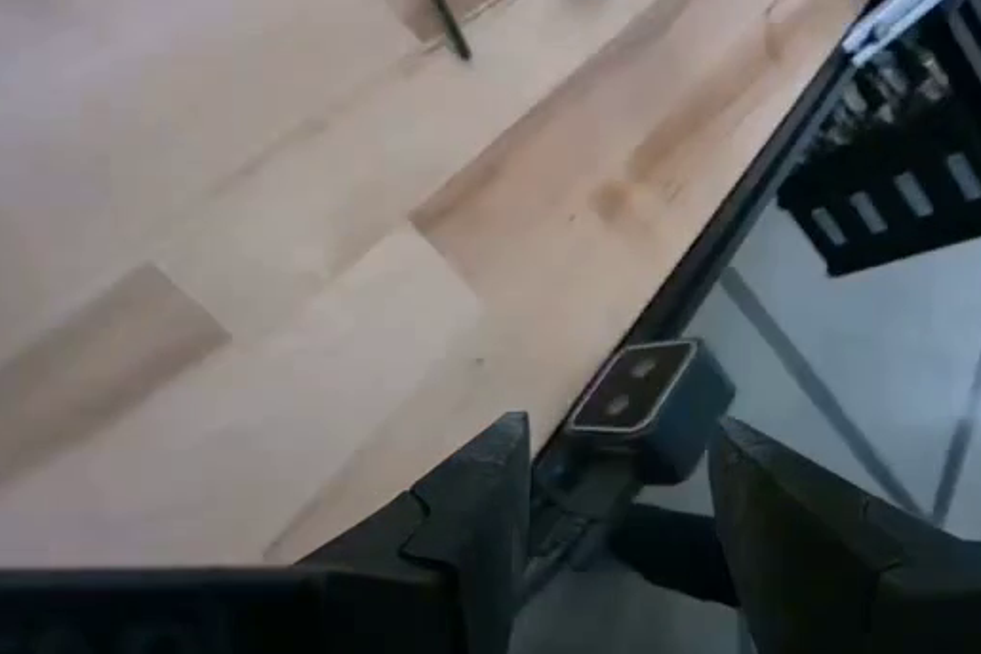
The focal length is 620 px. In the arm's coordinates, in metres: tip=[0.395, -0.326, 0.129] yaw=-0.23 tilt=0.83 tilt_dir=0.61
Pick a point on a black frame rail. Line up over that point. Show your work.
Black frame rail: pixel (759, 164)
Where the gripper would land: (393, 465)
Gap right in the picture ≈ 0.187 m
Gap up in the picture ≈ 0.163 m
Picture right, in the arm's axes = (cos(yaw), sin(yaw)) = (cos(-0.23), sin(-0.23)) = (0.974, -0.228)
Picture up, in the arm's axes = (-sin(yaw), cos(yaw)) = (0.228, 0.974)
Move = gap right × picture right + gap up × picture up = 0.187 × (0.974, -0.228) + 0.163 × (0.228, 0.974) = (0.219, 0.116) m
Goal = tip + move = (0.395, -0.326) + (0.219, 0.116) = (0.614, -0.210) m
Distance to move = √(0.219² + 0.116²) = 0.248 m
Lined up before the move (within 0.02 m)? 0.248 ≥ 0.02, so no
